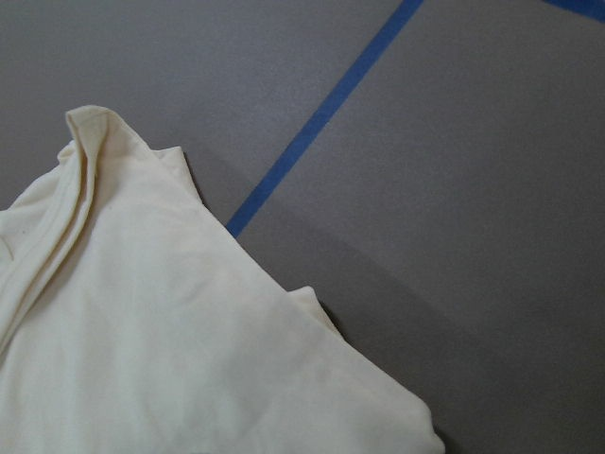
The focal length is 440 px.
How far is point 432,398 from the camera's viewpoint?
177 mm

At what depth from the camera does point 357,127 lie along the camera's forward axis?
22.3 cm

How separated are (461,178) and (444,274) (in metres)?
0.045

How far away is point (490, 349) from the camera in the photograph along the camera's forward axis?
17.5cm

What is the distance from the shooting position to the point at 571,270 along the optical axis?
0.173 metres

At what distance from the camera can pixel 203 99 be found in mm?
265

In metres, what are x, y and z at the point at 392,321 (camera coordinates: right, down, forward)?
(0.039, 0.042, 0.191)

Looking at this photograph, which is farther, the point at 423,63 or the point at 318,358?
the point at 423,63

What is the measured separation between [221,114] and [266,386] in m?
0.155

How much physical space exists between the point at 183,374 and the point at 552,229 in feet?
0.562

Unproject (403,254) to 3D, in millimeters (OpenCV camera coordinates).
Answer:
(45, 13, 197)

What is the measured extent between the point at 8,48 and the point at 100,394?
0.302 m

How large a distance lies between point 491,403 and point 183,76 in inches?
9.68

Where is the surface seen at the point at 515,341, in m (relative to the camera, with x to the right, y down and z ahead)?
(0.084, 0.046, 0.172)

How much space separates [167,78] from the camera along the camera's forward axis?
0.923ft

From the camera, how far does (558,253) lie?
0.176m

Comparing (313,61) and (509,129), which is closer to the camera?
(509,129)

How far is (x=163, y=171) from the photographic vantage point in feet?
0.775

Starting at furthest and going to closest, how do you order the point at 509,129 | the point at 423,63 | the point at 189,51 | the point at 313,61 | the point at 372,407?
the point at 189,51, the point at 313,61, the point at 423,63, the point at 509,129, the point at 372,407

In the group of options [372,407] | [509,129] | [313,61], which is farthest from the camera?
[313,61]

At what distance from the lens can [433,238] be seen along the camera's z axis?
19.5 centimetres

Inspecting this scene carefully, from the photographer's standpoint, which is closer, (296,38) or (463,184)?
(463,184)

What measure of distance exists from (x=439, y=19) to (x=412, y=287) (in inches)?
5.43
